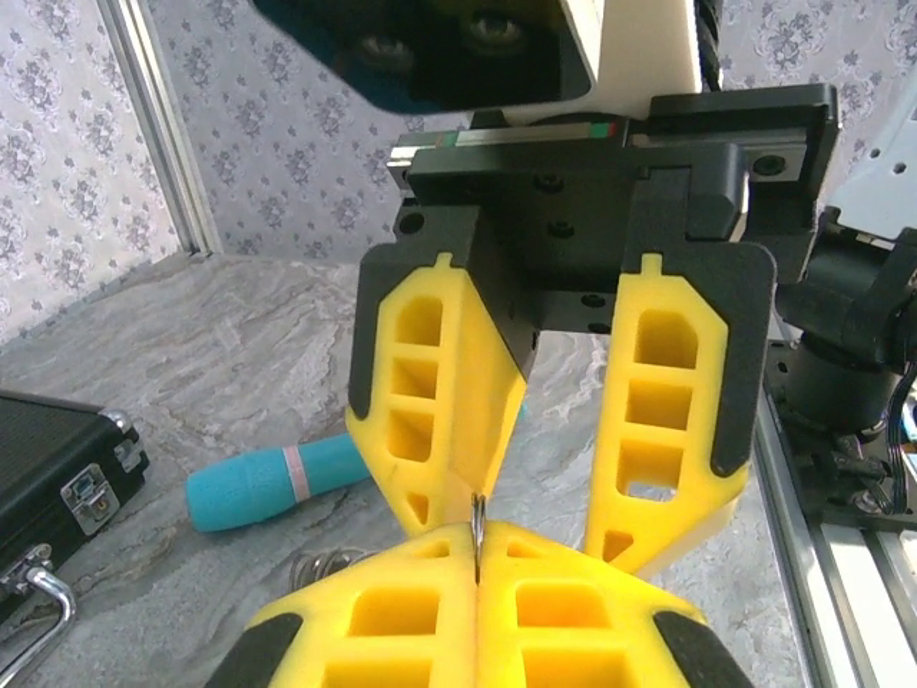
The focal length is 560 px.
Operator: The black case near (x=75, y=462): left or right of the hand?
Robot: left
Operator: Tell me the along-axis distance from the gripper's tips to the metal handle. Give it in mm. Just the number.
Robot: 149
Operator: how far do I still have to push forward to be even with the black case
Give it in mm. Just the number.
Robot: 204
Operator: Estimate the left/right move needed to align the gripper with the metal handle. Give it in mm.
Robot: left: 242
